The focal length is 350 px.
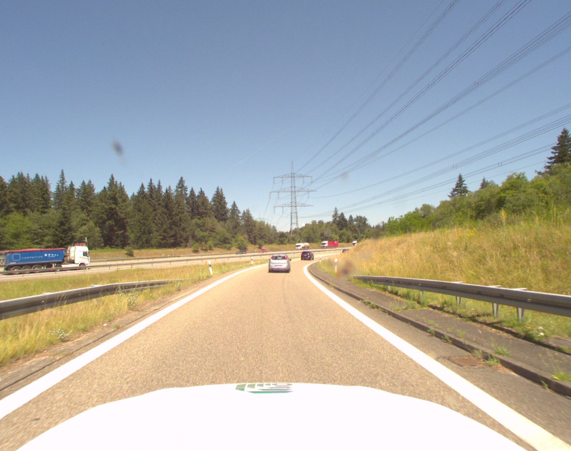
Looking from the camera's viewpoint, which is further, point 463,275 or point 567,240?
point 463,275

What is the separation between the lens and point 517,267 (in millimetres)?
11260

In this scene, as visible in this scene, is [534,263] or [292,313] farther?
[534,263]

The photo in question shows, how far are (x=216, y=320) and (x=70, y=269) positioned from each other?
48.8 meters

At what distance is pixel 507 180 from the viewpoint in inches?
2916

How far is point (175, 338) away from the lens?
241 inches

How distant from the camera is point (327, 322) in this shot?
25.8ft

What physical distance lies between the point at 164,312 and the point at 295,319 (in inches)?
136

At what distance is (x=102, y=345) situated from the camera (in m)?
5.60

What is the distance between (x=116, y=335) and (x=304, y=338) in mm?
3529

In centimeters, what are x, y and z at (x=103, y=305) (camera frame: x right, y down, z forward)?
(-459, 198, 833)

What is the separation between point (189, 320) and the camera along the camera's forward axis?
789cm

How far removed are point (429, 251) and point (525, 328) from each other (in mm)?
11631

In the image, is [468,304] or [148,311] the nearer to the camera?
[468,304]

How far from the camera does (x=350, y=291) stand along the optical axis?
13383 millimetres

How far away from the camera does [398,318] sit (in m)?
8.29

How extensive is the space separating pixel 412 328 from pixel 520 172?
80.8m

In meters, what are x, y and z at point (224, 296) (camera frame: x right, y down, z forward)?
(-2.22, 2.53, 12.23)

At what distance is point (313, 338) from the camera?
620cm

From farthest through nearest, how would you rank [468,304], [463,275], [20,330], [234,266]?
[234,266], [463,275], [468,304], [20,330]

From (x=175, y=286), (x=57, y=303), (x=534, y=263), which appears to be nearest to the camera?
(x=57, y=303)

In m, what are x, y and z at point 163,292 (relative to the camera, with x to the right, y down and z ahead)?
(-4.68, 2.52, 12.91)

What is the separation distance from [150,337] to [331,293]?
28.2 feet
